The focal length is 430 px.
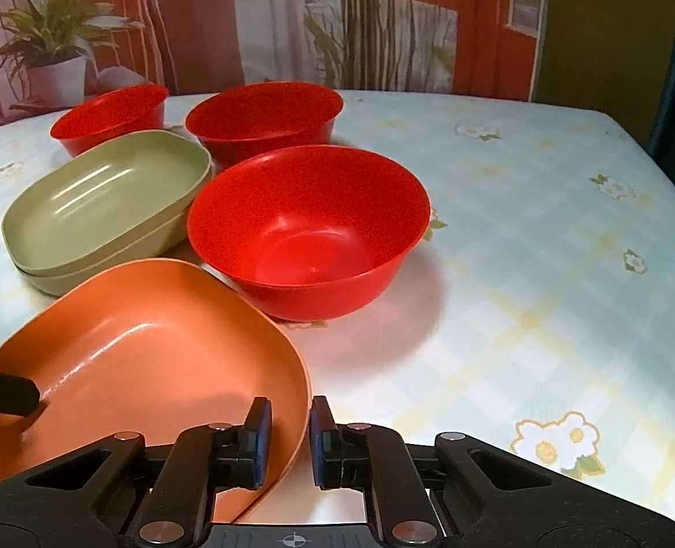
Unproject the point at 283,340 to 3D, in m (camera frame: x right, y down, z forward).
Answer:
(-0.020, 0.025, 0.159)

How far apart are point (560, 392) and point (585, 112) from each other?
444mm

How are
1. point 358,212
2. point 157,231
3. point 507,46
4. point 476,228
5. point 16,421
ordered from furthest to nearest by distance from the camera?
1. point 507,46
2. point 476,228
3. point 358,212
4. point 157,231
5. point 16,421

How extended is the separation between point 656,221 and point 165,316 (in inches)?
14.71

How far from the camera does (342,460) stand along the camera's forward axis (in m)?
0.091

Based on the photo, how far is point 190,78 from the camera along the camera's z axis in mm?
572

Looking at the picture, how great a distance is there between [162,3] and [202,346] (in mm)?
541

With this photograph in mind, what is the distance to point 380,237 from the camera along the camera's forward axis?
23.6 cm

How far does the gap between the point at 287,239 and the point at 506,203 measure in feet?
0.534

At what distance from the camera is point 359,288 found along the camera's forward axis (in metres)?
0.182

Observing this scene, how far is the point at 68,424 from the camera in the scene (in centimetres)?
15.6

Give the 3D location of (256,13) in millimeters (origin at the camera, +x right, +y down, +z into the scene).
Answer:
(-97, -348, 489)

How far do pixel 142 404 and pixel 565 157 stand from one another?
39.5 centimetres

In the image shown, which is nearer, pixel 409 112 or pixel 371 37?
pixel 409 112

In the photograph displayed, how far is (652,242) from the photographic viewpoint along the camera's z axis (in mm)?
268

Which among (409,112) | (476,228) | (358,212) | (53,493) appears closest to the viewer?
(53,493)

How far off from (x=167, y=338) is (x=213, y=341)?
25mm

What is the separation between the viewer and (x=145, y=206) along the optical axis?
288mm

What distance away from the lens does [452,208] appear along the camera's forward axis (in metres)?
0.291

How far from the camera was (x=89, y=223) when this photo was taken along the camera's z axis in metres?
0.280

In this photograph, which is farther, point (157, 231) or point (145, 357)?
point (157, 231)

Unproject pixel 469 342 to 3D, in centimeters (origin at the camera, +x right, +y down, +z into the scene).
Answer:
(6.6, 3.3, 20.7)

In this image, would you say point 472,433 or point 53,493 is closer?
point 53,493
